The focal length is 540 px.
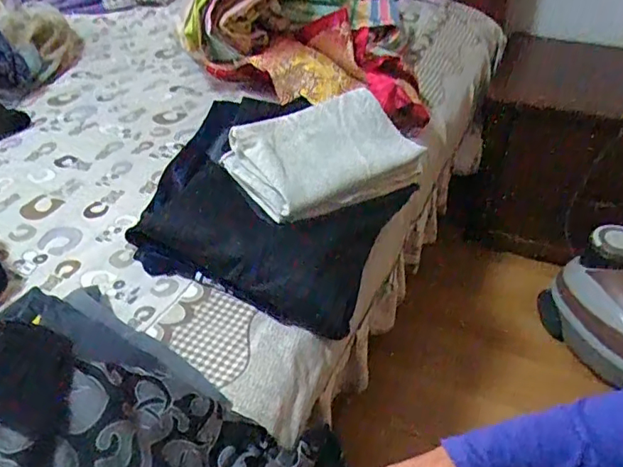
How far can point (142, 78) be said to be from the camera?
3.756 feet

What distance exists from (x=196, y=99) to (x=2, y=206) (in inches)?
16.67

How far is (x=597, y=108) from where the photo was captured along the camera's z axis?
1.061 meters

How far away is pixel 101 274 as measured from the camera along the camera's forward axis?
708mm

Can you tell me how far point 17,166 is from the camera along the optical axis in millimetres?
883

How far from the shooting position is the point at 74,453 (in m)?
0.435

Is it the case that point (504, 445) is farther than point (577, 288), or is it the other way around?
point (577, 288)

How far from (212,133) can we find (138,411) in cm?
39.9

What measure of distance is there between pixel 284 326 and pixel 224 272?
0.333 ft

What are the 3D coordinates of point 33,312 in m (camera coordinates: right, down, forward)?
(-0.291, 0.083, 0.564)

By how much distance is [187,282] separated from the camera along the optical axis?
0.692 m

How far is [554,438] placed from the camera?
1.444ft

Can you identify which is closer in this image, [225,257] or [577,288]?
[225,257]

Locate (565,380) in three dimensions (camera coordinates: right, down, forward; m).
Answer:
(0.562, 0.327, 1.193)

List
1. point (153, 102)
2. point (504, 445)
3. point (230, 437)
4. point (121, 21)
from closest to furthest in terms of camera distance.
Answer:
point (504, 445) → point (230, 437) → point (153, 102) → point (121, 21)

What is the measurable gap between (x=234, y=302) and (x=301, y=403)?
146mm

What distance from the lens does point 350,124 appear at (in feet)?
2.502

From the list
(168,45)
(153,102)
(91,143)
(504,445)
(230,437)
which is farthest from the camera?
(168,45)

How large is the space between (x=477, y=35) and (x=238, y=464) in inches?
50.59

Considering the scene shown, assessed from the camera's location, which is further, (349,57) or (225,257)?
(349,57)

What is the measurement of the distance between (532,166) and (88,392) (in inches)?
40.50

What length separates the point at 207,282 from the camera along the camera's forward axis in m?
0.681

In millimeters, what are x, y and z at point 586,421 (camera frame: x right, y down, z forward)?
(224, 154, 440)
